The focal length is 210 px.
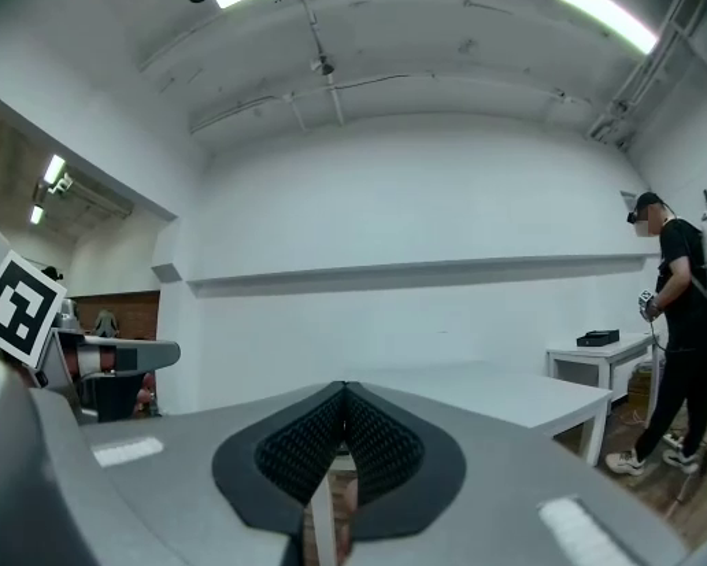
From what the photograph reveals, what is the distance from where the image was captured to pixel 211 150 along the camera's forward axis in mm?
1858

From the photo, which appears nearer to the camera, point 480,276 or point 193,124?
point 480,276

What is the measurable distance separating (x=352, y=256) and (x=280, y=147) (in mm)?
1406

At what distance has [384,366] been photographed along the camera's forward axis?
1.290m

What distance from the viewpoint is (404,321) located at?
4.355 ft

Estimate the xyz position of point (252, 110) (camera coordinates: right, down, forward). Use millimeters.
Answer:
(-942, -1631, 1496)

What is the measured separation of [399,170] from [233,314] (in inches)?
69.65

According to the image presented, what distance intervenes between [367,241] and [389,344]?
69.8 cm

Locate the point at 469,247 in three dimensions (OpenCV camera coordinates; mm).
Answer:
(745, -231, 1222)

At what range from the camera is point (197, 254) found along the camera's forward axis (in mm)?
1675

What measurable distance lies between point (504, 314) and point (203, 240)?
2.569 meters

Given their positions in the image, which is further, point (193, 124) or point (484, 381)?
point (193, 124)

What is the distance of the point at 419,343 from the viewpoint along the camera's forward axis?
1.279m

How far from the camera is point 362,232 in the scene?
1384mm

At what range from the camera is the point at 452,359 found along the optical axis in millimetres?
1215

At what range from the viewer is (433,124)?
1.477 m

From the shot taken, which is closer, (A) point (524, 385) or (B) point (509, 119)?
(A) point (524, 385)

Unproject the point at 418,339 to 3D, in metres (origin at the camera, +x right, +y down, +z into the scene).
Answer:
(0.425, 0.366, 1.287)

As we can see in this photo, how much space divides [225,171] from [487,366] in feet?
9.543

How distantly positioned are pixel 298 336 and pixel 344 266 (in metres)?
0.613

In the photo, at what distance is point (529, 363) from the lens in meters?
1.094
